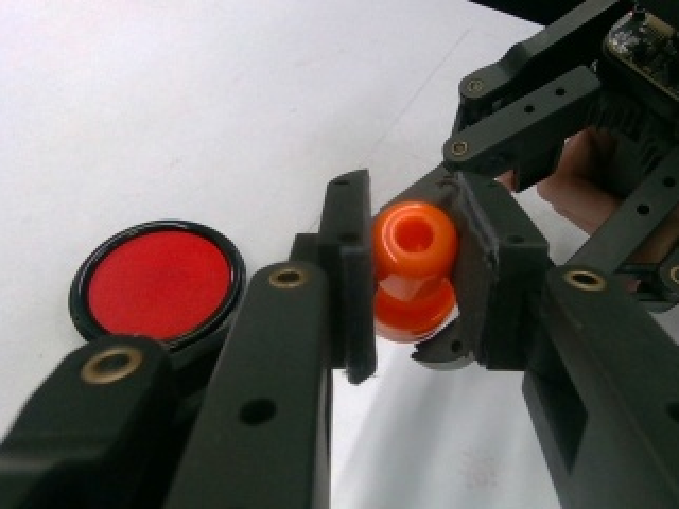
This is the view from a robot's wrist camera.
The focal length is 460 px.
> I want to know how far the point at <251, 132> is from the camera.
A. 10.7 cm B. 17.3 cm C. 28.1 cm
C. 28.1 cm
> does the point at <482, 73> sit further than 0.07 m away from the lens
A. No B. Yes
B. Yes
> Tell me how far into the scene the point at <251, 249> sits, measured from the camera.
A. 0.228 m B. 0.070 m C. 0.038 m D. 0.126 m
A. 0.228 m
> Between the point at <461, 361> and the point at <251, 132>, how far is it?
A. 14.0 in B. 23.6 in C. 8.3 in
C. 8.3 in
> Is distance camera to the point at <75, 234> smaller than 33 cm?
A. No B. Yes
B. Yes
